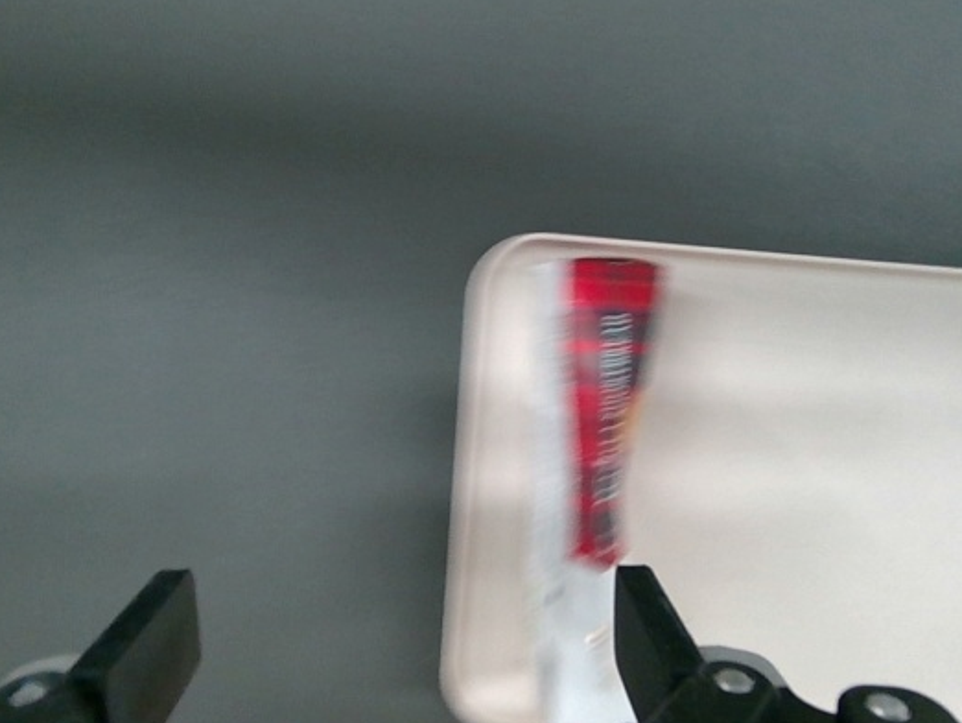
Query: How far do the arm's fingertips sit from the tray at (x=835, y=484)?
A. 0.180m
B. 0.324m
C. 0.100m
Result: B
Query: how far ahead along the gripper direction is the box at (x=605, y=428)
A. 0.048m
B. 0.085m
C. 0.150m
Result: C
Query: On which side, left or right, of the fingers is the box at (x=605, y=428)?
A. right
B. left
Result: A
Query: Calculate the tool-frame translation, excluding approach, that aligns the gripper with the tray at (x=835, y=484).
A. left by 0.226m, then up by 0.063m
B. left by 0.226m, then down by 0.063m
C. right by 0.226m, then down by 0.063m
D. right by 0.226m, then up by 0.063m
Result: C
